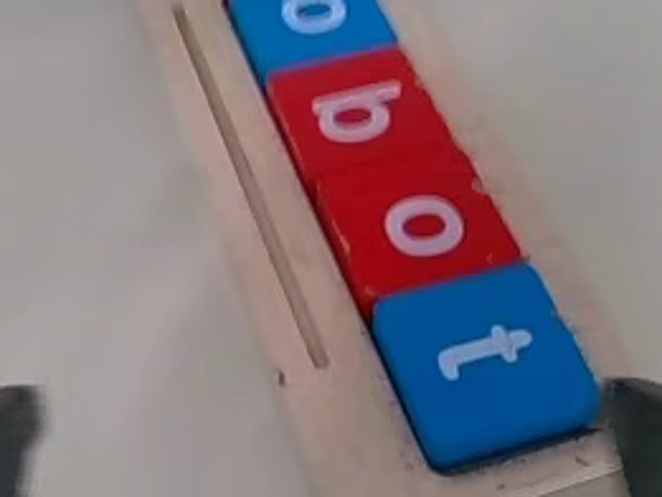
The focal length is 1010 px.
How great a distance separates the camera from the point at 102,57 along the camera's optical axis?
233mm

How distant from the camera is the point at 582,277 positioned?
0.19 m

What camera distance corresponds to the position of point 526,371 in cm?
16.3

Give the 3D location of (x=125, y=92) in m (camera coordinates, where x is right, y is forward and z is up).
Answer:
(-0.046, 0.226, 0.035)

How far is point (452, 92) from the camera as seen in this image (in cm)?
21.7

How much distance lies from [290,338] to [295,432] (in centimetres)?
1.8

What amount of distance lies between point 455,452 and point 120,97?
0.12 meters

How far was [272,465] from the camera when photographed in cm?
17.0

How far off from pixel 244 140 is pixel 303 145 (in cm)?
1.7

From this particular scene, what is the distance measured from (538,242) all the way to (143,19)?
0.353 ft

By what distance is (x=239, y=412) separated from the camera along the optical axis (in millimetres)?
177

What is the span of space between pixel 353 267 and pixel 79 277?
2.24 inches

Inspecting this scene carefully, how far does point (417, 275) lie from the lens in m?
0.17

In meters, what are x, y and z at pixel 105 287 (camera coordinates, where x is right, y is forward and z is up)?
(-0.044, 0.195, -0.008)

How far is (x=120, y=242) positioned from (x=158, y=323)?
0.02 m

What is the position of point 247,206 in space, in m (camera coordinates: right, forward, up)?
(-0.017, 0.199, 0.008)

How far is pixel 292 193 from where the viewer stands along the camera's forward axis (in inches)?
7.77

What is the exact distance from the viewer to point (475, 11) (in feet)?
0.77
